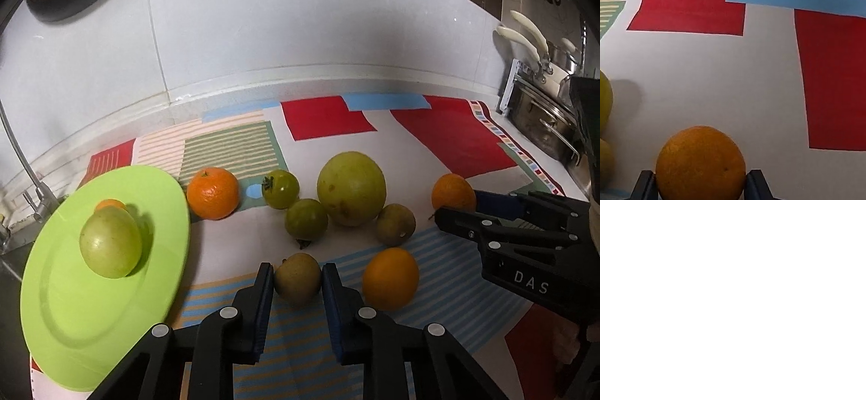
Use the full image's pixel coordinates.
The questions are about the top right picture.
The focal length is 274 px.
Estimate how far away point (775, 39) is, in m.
0.217
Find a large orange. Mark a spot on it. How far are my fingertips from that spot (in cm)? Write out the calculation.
Where the fingertips would meet: pixel (703, 179), depth: about 12.9 cm
Large orange: pixel (701, 171), depth: about 10.8 cm
Ahead = object depth - fingertip depth = 10.8 - 12.9 = -2.1 cm
Right of the fingertips: about -0.1 cm
Down from the fingertips: about -0.9 cm
Total distance = sqrt(ahead^2 + right^2 + down^2) = sqrt((-2.1)^2 + (-0.1)^2 + (-0.9)^2) = 2.3 cm
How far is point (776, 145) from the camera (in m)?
0.152
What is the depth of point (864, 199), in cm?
12.3
